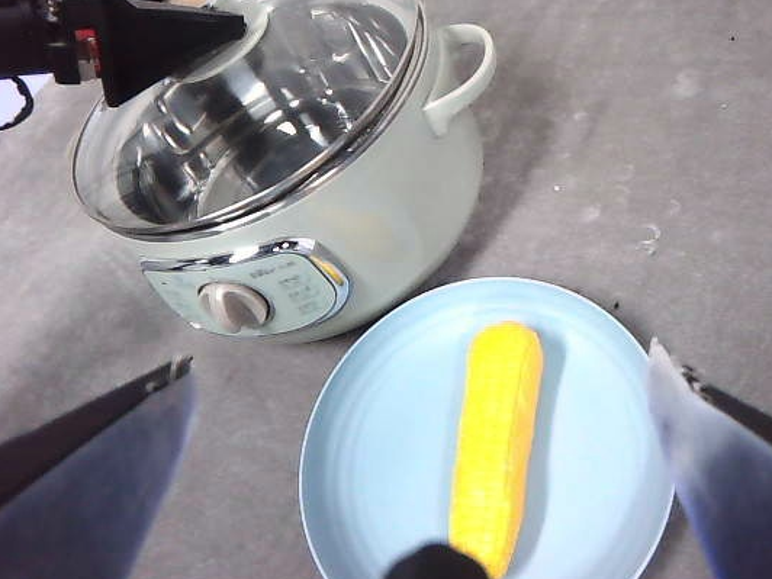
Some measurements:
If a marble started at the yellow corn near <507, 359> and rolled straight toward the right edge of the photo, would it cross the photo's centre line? no
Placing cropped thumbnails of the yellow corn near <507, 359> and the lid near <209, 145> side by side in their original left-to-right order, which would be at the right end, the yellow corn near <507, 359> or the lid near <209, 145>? the yellow corn
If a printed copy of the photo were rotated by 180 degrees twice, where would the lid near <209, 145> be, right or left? left
